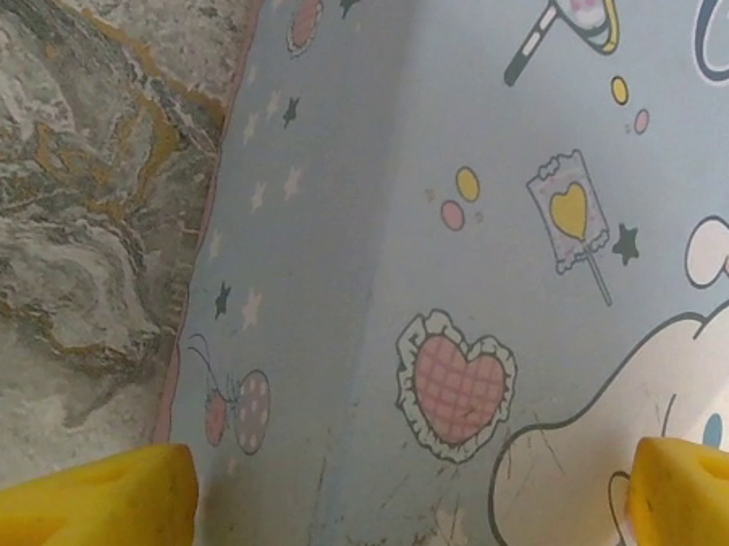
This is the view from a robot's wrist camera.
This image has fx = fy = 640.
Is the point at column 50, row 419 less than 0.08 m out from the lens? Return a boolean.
False
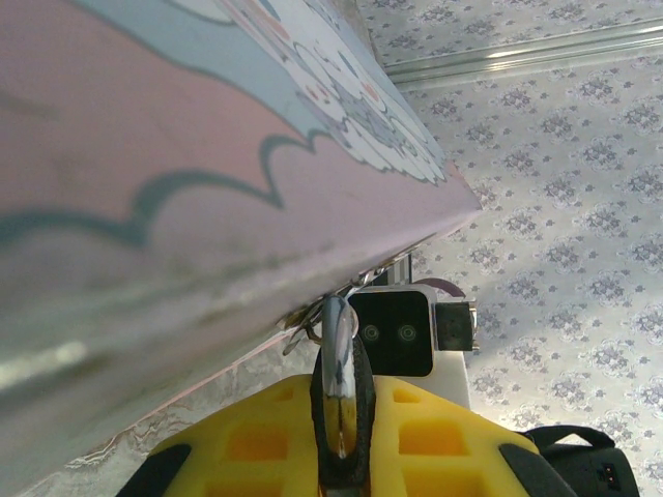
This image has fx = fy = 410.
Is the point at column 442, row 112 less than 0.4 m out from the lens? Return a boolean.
False
